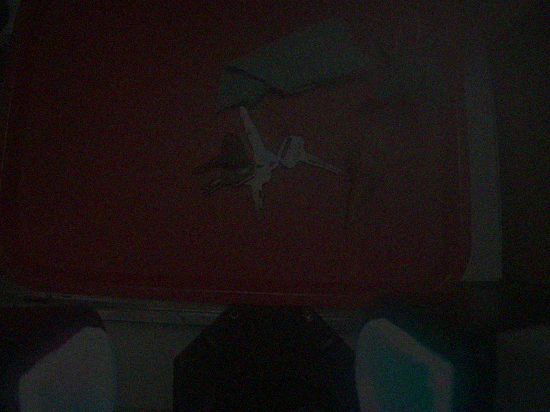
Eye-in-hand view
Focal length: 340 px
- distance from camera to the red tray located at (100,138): 0.294 m
